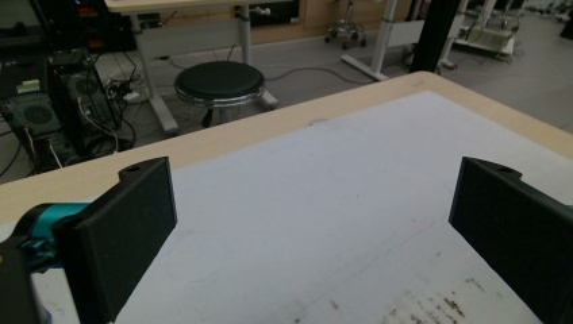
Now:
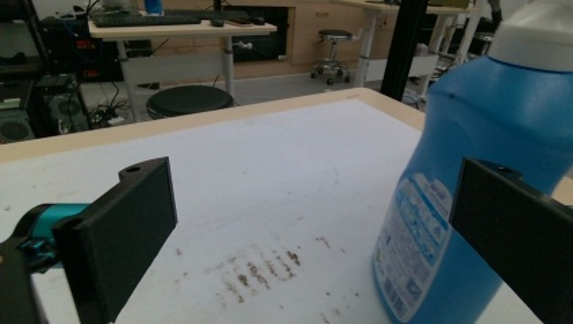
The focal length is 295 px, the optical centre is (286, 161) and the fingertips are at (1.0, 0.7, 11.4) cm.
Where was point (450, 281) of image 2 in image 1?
out of view
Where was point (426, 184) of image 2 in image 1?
out of view
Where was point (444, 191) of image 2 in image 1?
out of view
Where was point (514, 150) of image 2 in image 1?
out of view
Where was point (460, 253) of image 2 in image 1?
out of view
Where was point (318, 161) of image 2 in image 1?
[425, 176]
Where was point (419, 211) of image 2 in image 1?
out of view
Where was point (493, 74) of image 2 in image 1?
out of view
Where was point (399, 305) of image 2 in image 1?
out of view
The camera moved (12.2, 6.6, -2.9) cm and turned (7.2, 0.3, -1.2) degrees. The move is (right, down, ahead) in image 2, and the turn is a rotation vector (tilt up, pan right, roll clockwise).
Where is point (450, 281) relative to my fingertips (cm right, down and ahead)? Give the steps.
In image 1: out of view, so can't triangulate
Depth by eye ≈ 15.7 cm
Right of the camera = (x - centre x) · depth / focal length = (450 - 286) · 15.7 / 295 = 8.7 cm
Down from the camera = (y - centre y) · depth / focal length = (281 - 161) · 15.7 / 295 = 6.4 cm
Offset = (right, down, depth) - fingertips = (8.7, 6.4, 15.7) - (1.0, 0.7, 11.4) = (7.7, 5.7, 4.3) cm
Between the fingers? no
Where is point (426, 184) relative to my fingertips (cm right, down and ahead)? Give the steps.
In image 1: out of view, so can't triangulate
Depth by eye ≈ 16.2 cm
Right of the camera = (x - centre x) · depth / focal length = (426 - 286) · 16.2 / 295 = 7.7 cm
Down from the camera = (y - centre y) · depth / focal length = (184 - 161) · 16.2 / 295 = 1.3 cm
Offset = (right, down, depth) - fingertips = (7.7, 1.3, 16.2) - (1.0, 0.7, 11.4) = (6.7, 0.6, 4.8) cm
Between the fingers? no
